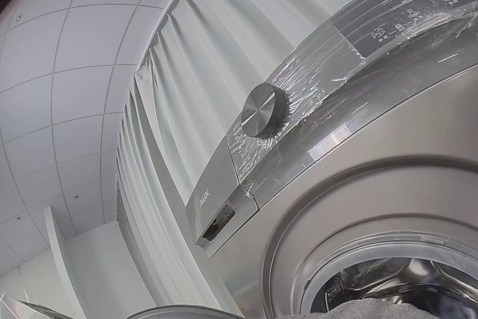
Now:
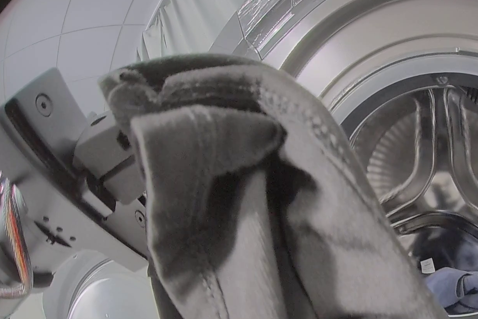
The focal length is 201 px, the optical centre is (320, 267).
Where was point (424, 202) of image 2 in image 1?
[407, 273]
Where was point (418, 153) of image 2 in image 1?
hidden
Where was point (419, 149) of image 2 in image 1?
hidden
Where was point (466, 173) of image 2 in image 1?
hidden
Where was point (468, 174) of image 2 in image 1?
hidden
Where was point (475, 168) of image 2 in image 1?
hidden
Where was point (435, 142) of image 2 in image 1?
hidden
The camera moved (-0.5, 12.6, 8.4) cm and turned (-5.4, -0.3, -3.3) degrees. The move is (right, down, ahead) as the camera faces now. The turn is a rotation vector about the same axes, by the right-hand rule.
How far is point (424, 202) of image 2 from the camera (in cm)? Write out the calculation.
Match in image 1: (407, 273)
Lens distortion: too large to triangulate
Depth by eye: about 40.6 cm
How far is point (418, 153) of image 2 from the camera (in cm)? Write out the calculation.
Match in image 1: hidden, so can't triangulate
Depth by eye: about 36.6 cm
